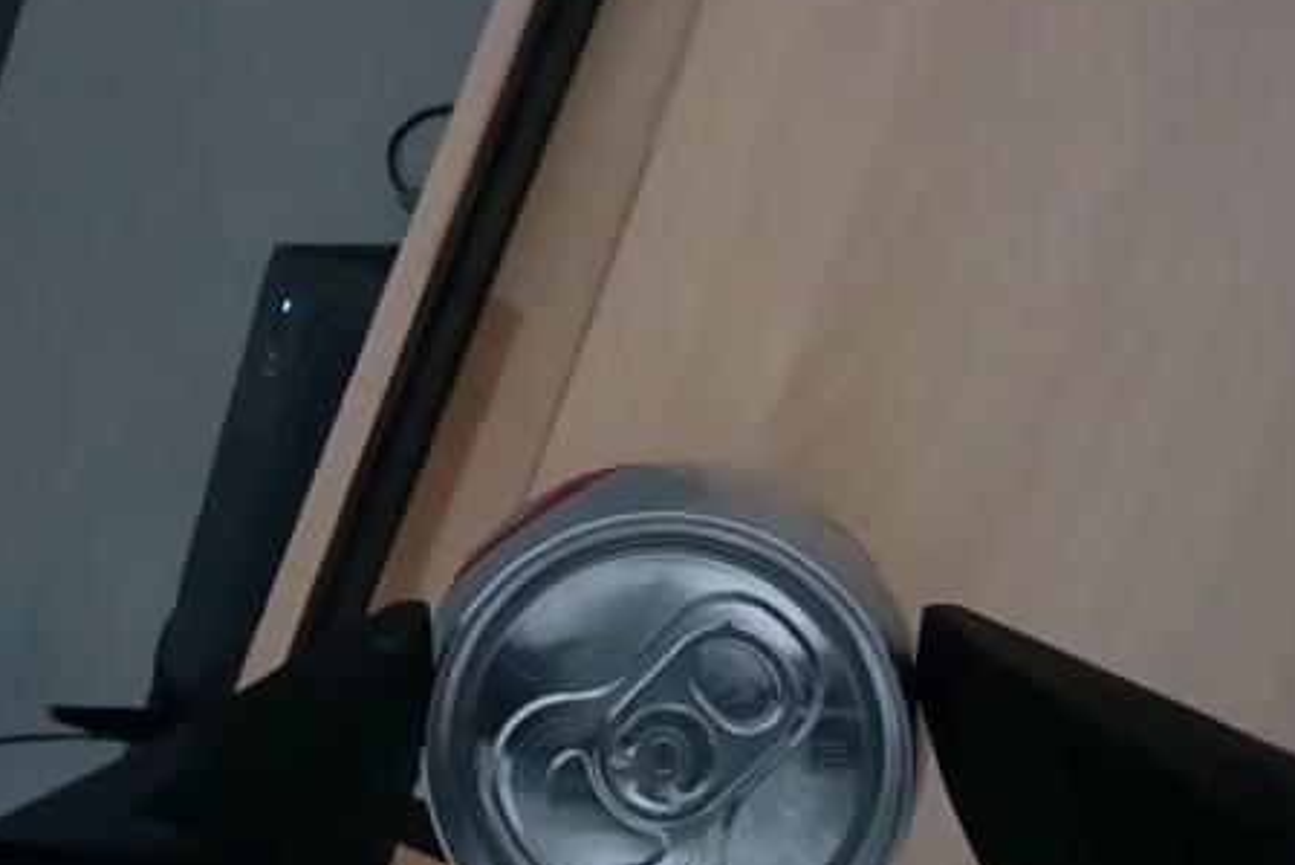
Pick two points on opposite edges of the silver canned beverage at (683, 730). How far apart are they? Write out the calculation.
True size: about 5.3 cm
Endpoints: (432, 704), (918, 755)
Size in the image = sqrt((918 - 432)^2 + (755 - 704)^2) = 489 px
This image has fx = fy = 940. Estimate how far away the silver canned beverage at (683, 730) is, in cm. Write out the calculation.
Distance from the camera = focal length * true size / size in the image = 940 * 5.3 / 489 = 10.2 cm
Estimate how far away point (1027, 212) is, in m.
0.211
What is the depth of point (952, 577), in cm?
21.4
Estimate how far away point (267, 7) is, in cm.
124.0
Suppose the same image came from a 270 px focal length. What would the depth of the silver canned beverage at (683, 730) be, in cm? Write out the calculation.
Distance from the camera = focal length * true size / size in the image = 270 * 5.3 / 489 = 2.9 cm
